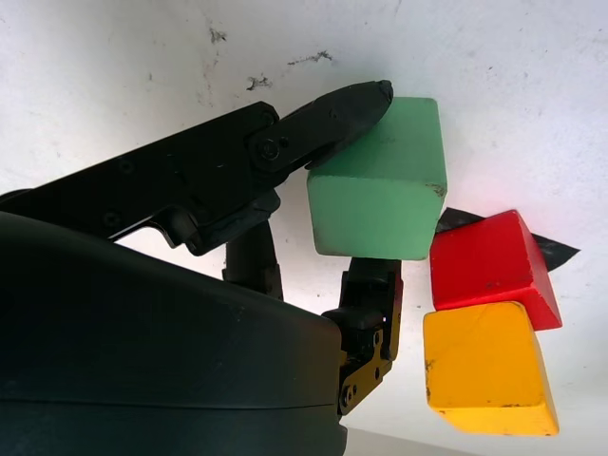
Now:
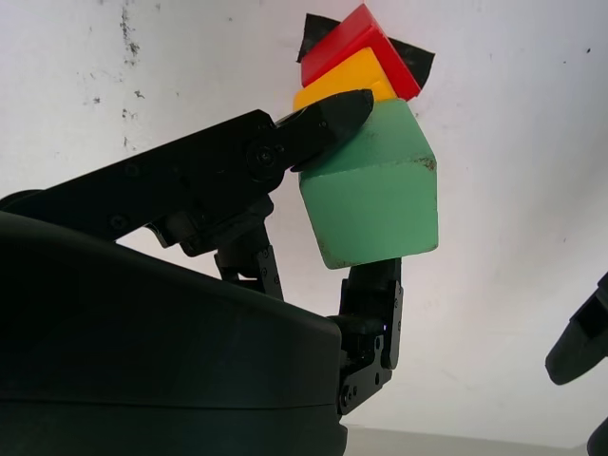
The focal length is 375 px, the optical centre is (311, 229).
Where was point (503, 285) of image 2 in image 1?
[573, 388]
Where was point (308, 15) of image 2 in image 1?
[447, 208]
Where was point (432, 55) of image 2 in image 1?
[576, 250]
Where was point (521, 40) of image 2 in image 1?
out of view
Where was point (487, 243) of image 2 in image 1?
[570, 365]
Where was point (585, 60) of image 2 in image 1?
out of view
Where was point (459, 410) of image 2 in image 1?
[489, 440]
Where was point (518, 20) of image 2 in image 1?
out of view
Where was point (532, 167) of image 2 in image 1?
out of view
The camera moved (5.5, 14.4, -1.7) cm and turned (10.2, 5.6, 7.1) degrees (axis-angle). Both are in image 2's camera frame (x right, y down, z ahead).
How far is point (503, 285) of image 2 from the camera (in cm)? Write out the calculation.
Match in image 1: (573, 388)
Lens distortion: small
Corrected for the turn = (573, 388) rotated by (-10.2, -5.6, -7.1) degrees = (563, 426)
Shift in y = 426 − 285 = 141 px
Pixels from centre = 426 − 229 = 197 px
Depth = (focal length × move down − pixels from centre × move ahead) ÷ shift = (375 × 14.4 − 197 × (-1.7)) ÷ 141 = (5400 − (-334.9)) ÷ 141 = 5734.9 ÷ 141 = 40.7 cm
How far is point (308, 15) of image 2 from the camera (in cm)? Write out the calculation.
Match in image 1: (447, 208)
Lens distortion: small
Corrected for the turn = (447, 208) rotated by (-10.2, -5.6, -7.1) degrees = (408, 260)
Shift in y = 260 − 15 = 245 px
Pixels from centre = 260 − 229 = 31 px
Depth = (focal length × move down − pixels from centre × move ahead) ÷ shift = (375 × 14.4 − 31 × (-1.7)) ÷ 245 = (5400 − (-52.7)) ÷ 245 = 5452.7 ÷ 245 = 22.3 cm
